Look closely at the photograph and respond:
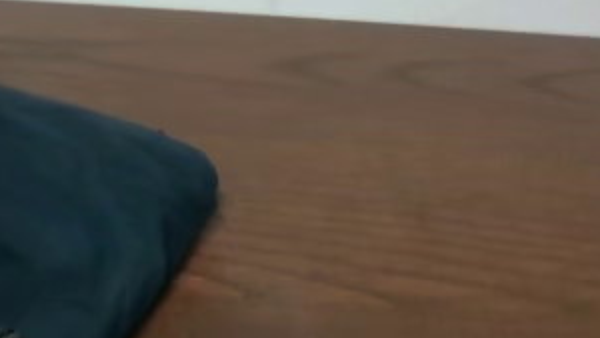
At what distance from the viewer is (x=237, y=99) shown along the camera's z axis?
47.7 centimetres

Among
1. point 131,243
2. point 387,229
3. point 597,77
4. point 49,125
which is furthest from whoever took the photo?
point 597,77

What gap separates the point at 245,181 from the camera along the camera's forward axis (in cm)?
39.9

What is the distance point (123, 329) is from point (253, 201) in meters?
0.12

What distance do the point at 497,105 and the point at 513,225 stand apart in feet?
0.46

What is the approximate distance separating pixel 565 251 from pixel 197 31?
0.36 metres

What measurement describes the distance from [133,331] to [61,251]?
0.05m

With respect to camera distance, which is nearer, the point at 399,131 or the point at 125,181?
the point at 125,181

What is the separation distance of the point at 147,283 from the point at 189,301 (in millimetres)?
31

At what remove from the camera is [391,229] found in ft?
1.21

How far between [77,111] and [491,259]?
0.23 meters

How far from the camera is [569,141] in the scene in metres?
0.45

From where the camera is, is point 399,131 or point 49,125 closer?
point 49,125

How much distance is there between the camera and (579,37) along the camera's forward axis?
0.59 m

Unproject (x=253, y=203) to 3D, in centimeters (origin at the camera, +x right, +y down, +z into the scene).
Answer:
(-2.7, 1.9, 38.4)

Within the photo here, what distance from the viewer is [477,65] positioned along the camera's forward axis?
0.54 meters

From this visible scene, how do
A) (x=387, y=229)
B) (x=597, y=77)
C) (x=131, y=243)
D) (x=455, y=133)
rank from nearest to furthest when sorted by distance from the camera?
(x=131, y=243), (x=387, y=229), (x=455, y=133), (x=597, y=77)

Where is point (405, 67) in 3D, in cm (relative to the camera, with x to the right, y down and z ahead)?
(8.7, -8.4, 52.7)

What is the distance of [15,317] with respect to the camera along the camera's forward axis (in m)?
0.27

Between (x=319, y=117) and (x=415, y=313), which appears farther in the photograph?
(x=319, y=117)

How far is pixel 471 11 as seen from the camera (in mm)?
582

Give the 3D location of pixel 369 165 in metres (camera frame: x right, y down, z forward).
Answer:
(0.045, -0.003, 0.417)

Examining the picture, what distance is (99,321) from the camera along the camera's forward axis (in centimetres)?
27.4
